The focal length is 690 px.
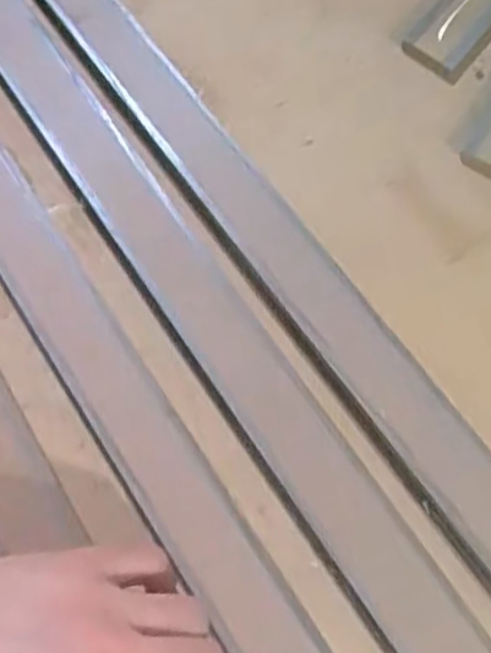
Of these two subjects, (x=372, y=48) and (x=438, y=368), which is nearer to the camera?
(x=438, y=368)

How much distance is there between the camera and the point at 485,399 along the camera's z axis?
1.297ft

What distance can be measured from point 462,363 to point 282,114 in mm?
197

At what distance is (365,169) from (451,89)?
0.086 metres

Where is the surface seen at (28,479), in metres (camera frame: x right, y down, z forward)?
(-0.111, 0.078, 0.362)

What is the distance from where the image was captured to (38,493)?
36.4 cm

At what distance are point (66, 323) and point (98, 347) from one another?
0.024 m

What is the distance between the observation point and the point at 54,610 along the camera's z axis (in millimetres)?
289

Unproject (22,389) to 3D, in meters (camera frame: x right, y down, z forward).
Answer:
(-0.124, 0.034, 0.390)

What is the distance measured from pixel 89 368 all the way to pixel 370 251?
7.05 inches

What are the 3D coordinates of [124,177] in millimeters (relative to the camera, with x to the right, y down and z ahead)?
(-73, -90, 414)

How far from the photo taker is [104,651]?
0.929 ft

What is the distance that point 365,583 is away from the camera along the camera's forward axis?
35.5cm

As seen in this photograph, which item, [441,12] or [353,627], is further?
[441,12]

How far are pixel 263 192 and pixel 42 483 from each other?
210 millimetres

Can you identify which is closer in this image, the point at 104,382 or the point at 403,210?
the point at 104,382

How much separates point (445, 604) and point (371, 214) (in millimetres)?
221

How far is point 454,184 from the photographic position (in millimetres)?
431

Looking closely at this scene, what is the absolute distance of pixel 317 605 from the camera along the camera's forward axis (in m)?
0.361

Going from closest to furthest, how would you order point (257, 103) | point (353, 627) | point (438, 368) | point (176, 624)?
point (176, 624) → point (353, 627) → point (438, 368) → point (257, 103)

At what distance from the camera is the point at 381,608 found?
13.87 inches

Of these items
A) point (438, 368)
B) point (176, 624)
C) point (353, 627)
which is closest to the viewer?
point (176, 624)

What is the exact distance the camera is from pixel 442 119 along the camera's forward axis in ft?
1.459
